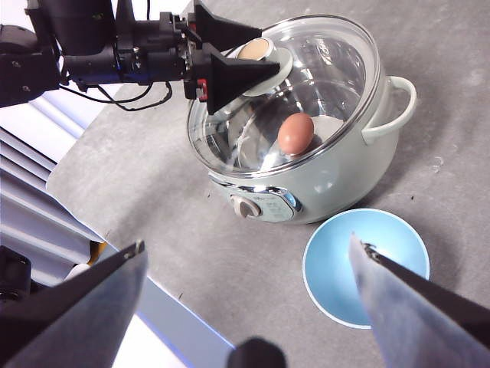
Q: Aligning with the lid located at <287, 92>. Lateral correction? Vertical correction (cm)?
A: The move is 5.0 centimetres to the right and 1.7 centimetres up.
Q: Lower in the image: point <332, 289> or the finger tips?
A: In the image, point <332, 289> appears lower than the finger tips.
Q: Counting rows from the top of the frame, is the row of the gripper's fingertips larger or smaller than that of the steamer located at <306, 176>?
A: The row number is larger for the gripper's fingertips.
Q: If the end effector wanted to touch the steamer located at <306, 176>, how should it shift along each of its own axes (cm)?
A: In the end effector's own frame, reaching the steamer located at <306, 176> takes a move of 5.5 centimetres to the right, 4.4 centimetres down and 20.3 centimetres forward.
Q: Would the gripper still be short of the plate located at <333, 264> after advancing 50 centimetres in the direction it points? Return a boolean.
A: False
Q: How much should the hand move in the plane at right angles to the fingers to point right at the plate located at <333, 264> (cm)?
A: Jog 9.1 centimetres to the right and 14.9 centimetres down.
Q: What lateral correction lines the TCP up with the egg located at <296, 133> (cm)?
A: 5.6 centimetres to the right, roughly.
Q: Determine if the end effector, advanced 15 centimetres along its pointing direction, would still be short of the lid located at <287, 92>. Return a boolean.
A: True
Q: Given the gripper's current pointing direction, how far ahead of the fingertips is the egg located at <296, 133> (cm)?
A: About 29.7 centimetres along the axis.
